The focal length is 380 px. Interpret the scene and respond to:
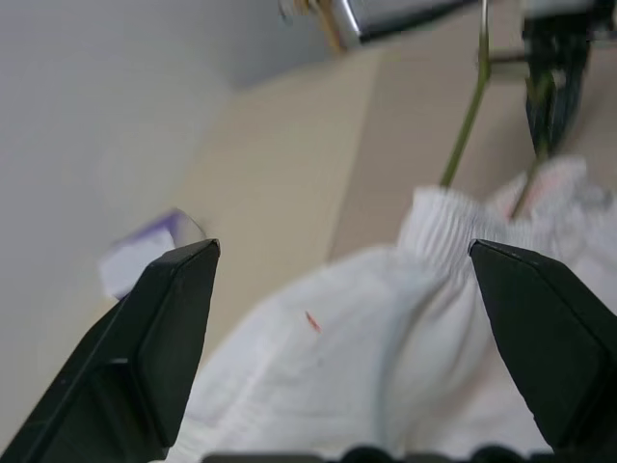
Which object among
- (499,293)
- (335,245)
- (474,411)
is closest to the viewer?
(499,293)

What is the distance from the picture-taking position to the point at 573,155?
1.092ft

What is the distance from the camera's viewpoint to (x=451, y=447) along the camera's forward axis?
0.234 m

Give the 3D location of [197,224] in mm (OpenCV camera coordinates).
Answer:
(-161, -13, 552)

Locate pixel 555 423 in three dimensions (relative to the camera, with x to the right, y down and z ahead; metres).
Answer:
(0.046, 0.035, 0.070)

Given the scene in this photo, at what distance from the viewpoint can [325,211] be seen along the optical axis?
440 mm

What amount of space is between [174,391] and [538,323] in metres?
0.072

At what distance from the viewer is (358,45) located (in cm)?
75.1

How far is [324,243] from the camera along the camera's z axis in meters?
0.407

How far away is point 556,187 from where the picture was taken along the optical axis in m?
0.309

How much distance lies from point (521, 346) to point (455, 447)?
191mm

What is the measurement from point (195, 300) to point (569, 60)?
33.3 centimetres

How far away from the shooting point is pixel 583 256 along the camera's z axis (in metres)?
0.270

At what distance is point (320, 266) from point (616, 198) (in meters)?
0.253

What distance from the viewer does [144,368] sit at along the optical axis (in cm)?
6.0

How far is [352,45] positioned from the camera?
2.495 ft

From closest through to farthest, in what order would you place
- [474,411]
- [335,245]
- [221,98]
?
[474,411]
[335,245]
[221,98]

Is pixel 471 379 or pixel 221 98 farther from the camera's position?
pixel 221 98

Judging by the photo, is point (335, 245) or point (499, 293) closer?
point (499, 293)

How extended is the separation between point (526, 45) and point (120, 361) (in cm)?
34.9

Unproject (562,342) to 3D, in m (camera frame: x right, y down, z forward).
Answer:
(0.046, 0.020, 0.068)

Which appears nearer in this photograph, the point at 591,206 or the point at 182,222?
the point at 591,206

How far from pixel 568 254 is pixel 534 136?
0.113 metres
